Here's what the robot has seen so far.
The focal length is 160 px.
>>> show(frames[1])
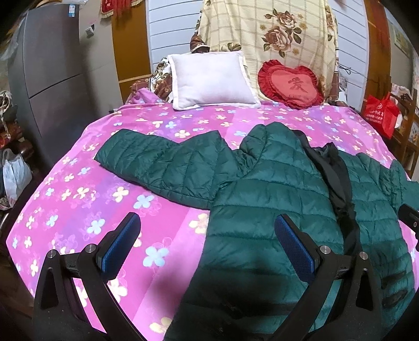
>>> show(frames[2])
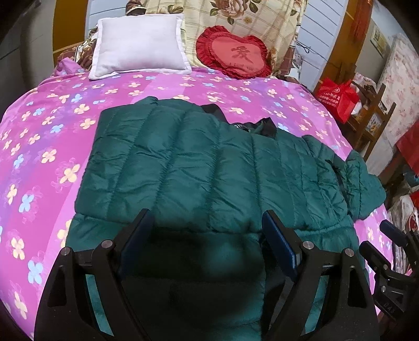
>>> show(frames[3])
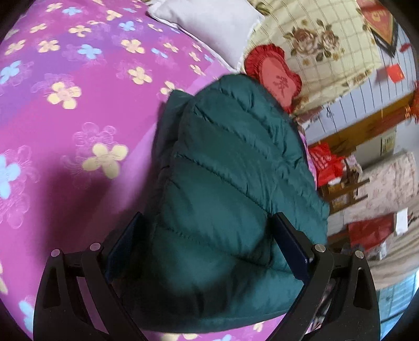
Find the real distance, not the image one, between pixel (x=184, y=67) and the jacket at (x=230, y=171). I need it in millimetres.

277

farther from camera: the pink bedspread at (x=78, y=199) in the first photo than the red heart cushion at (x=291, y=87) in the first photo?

no

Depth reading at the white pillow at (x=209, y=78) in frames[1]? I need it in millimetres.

683

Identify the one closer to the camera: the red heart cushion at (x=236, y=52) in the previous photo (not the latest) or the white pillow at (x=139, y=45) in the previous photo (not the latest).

white pillow

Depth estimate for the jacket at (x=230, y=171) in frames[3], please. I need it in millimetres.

105

